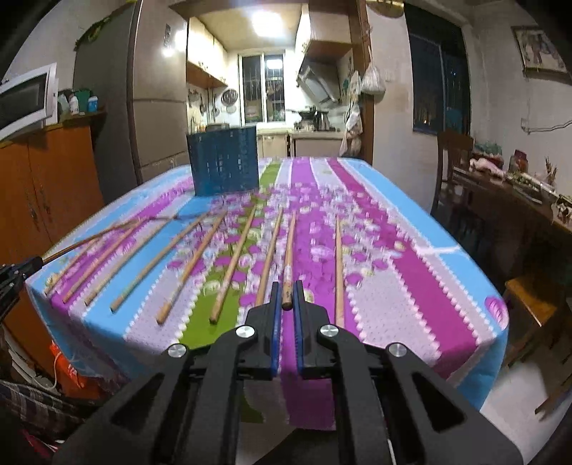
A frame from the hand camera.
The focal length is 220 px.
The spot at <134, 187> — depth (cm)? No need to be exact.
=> 91 centimeters from the camera.
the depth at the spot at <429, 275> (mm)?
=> The camera is 203 millimeters from the spot at <429, 275>.
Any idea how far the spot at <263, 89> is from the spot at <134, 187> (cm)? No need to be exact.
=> It's about 315 centimeters.
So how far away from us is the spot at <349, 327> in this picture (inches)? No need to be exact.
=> The camera is 6 inches from the spot at <349, 327>.
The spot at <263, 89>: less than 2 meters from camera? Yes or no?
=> no
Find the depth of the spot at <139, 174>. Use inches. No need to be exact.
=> 35 inches from the camera.
